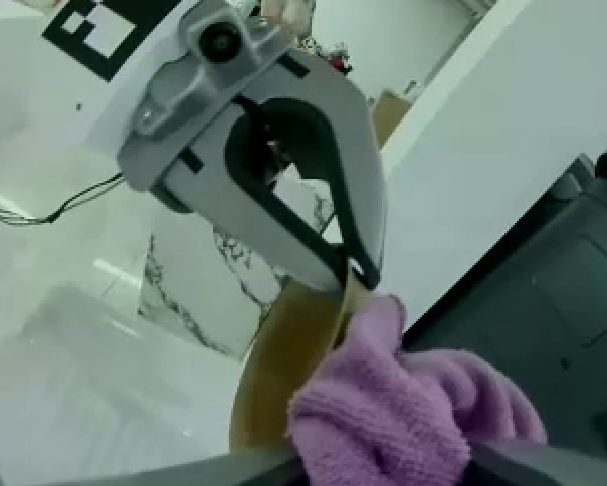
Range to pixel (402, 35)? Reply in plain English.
Close to 273.6 cm.
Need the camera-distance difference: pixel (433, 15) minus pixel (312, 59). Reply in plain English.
It's 244.1 cm deeper.
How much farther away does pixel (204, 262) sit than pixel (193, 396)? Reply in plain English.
Close to 70.1 cm.
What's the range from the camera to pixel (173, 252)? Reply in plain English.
Close to 101.0 cm.
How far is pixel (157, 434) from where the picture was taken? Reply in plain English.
Close to 27.0 cm.
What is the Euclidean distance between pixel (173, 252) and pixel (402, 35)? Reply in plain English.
Around 309.3 cm, point to point.
